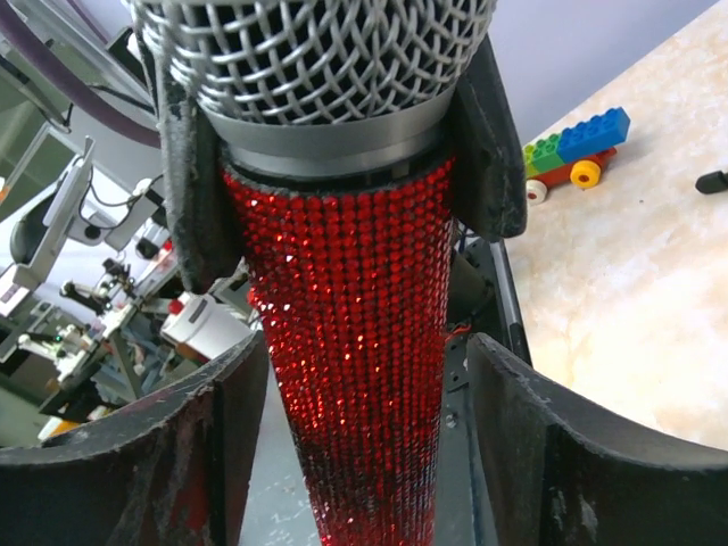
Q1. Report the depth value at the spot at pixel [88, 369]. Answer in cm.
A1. 280.7 centimetres, roughly.

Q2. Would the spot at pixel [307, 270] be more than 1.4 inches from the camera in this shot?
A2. yes

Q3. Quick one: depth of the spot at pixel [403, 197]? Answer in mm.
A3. The camera is 69 millimetres from the spot at pixel [403, 197].

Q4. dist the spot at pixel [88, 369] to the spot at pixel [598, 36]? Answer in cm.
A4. roughly 299.2 centimetres

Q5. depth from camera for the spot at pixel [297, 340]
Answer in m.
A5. Close to 0.087 metres.

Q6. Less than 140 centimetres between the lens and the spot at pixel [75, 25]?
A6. yes

